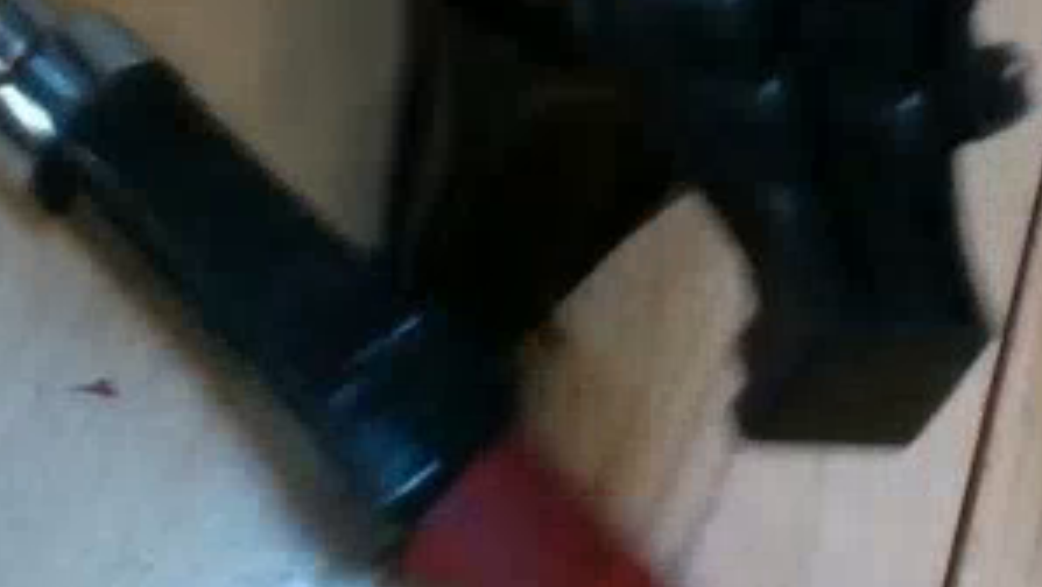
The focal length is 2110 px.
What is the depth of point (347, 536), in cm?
29.0
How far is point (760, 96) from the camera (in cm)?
20.5
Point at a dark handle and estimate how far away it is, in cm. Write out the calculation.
Pixel: (403, 396)
Opposite edges: (94, 94), (462, 462)
Span in the image = sqrt((462 - 94)**2 + (462 - 94)**2) = 520 px
Actual span ~ 7.1 cm
Distance = focal length * actual span / span in the image = 2110 * 7.1 / 520 = 28.8 cm
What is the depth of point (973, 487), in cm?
31.1
